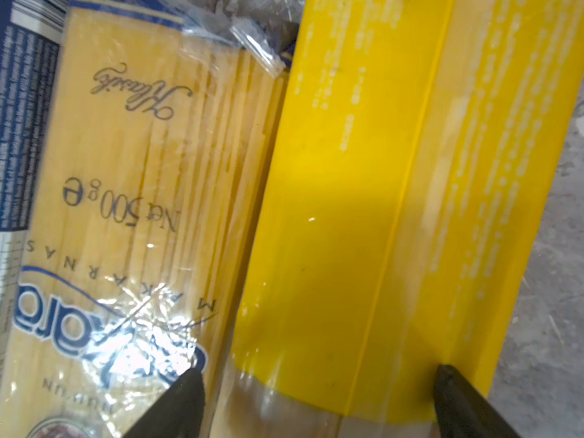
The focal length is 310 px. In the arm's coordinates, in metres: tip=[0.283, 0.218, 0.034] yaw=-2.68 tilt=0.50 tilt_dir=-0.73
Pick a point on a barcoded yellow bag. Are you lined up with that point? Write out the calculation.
Barcoded yellow bag: pixel (401, 176)
Where the gripper would land: (314, 384)
Error right in the picture ≈ 0.026 m
Error up in the picture ≈ 0.059 m
Picture right, in the arm's axes = (cos(yaw), sin(yaw)) = (cos(-2.68), sin(-2.68)) = (-0.895, -0.445)
Picture up, in the arm's axes = (-sin(yaw), cos(yaw)) = (0.445, -0.895)
Move = error right * picture right + error up * picture up = 0.026 * (-0.895, -0.445) + 0.059 * (0.445, -0.895) = (0.003, -0.064) m
Goal = tip + move = (0.283, 0.218) + (0.003, -0.064) = (0.286, 0.154) m
Length of the move = sqrt(0.003^2 + (-0.064)^2) = 0.064 m
Lined up (within 0.02 m)? 0.064 >= 0.02, so no
